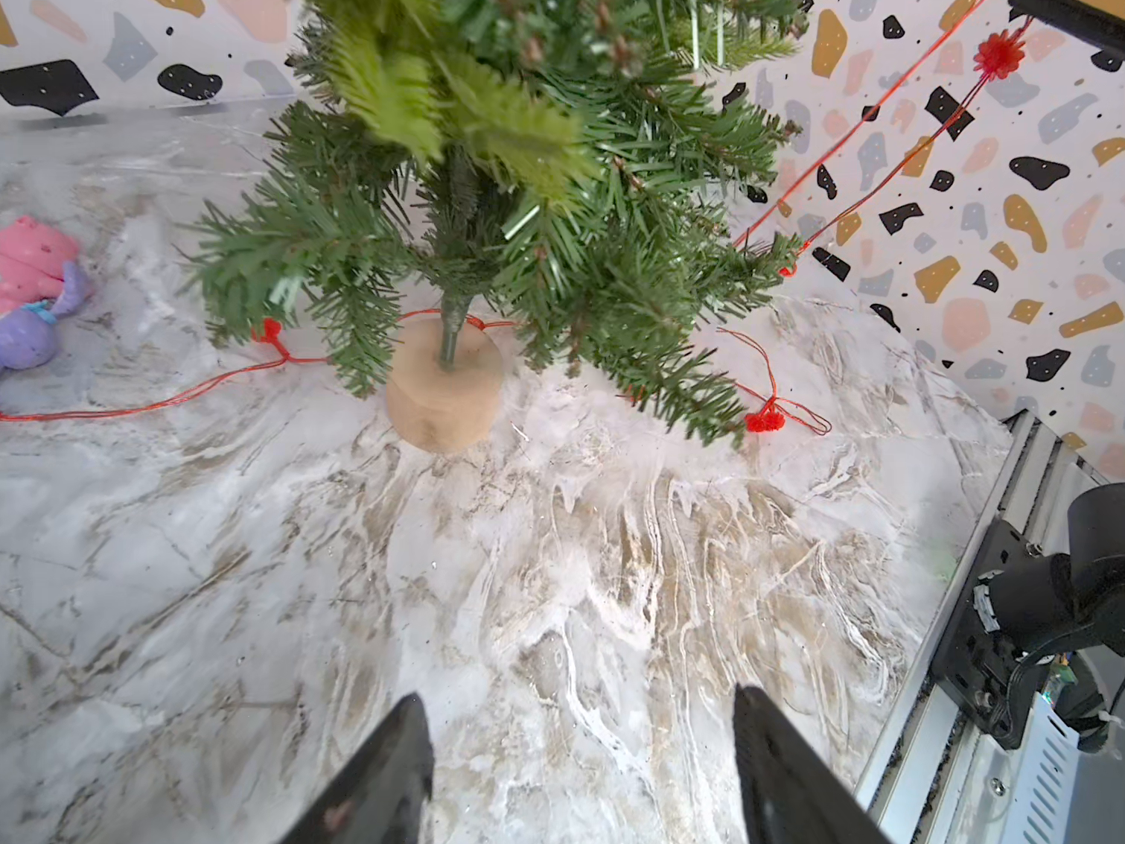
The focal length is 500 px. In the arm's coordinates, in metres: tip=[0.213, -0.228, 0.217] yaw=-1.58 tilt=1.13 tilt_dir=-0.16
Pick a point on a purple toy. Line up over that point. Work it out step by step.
Purple toy: pixel (7, 343)
Spot straight below the gripper: (462, 784)
Error right in the picture ≈ -0.268 m
Error up in the picture ≈ 0.178 m
Picture right, in the arm's axes = (cos(yaw), sin(yaw)) = (cos(-1.58), sin(-1.58)) = (-0.009, -1.000)
Picture up, in the arm's axes = (-sin(yaw), cos(yaw)) = (1.000, -0.009)
Move = error right * picture right + error up * picture up = -0.268 * (-0.009, -1.000) + 0.178 * (1.000, -0.009) = (0.180, 0.266) m
Goal = tip + move = (0.213, -0.228) + (0.180, 0.266) = (0.393, 0.038) m
Distance to move = sqrt(0.180^2 + 0.266^2) = 0.321 m
Lined up before the move (within 0.02 m)? 0.321 >= 0.02, so no
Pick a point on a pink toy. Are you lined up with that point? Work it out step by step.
Pink toy: pixel (16, 278)
Spot straight below the gripper: (462, 784)
Error right in the picture ≈ -0.293 m
Error up in the picture ≈ 0.227 m
Picture right, in the arm's axes = (cos(yaw), sin(yaw)) = (cos(-1.58), sin(-1.58)) = (-0.009, -1.000)
Picture up, in the arm's axes = (-sin(yaw), cos(yaw)) = (1.000, -0.009)
Move = error right * picture right + error up * picture up = -0.293 * (-0.009, -1.000) + 0.227 * (1.000, -0.009) = (0.230, 0.291) m
Goal = tip + move = (0.213, -0.228) + (0.230, 0.291) = (0.443, 0.063) m
Distance to move = sqrt(0.230^2 + 0.291^2) = 0.371 m
Lined up (within 0.02 m)? 0.371 >= 0.02, so no
